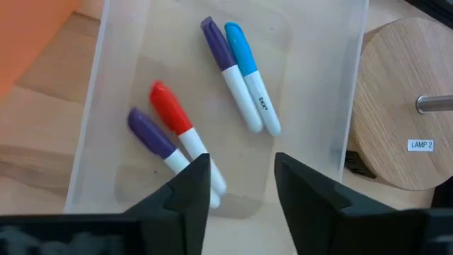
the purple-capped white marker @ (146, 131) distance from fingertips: 2.9 inches
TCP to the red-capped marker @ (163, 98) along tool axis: 2.1 inches
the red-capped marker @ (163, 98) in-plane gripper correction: 2.1 inches to the left / 0.8 inches up
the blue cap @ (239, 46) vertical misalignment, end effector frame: 2.0 inches up
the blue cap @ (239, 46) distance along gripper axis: 3.0 inches
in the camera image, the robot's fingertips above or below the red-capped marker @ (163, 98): below
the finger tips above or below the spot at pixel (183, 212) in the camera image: above
